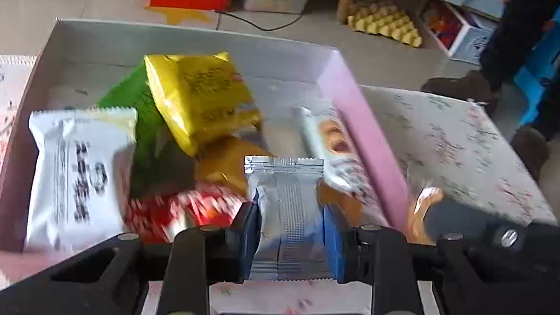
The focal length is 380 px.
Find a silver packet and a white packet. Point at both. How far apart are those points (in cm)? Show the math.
Silver packet: pixel (291, 252), depth ≈ 12.9 cm
White packet: pixel (81, 179), depth ≈ 15.2 cm
Offset across the image ≈ 9.8 cm
Depth offset = 15.2 - 12.9 = 2.3 cm
Total distance = sqrt(offset across the image^2 + depth offset^2) = sqrt(9.8^2 + 2.3^2) = 10.1 cm
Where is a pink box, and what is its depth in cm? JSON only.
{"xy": [84, 57], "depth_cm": 25.2}
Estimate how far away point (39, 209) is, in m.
0.14
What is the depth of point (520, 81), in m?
1.09
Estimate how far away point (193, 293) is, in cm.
6.9
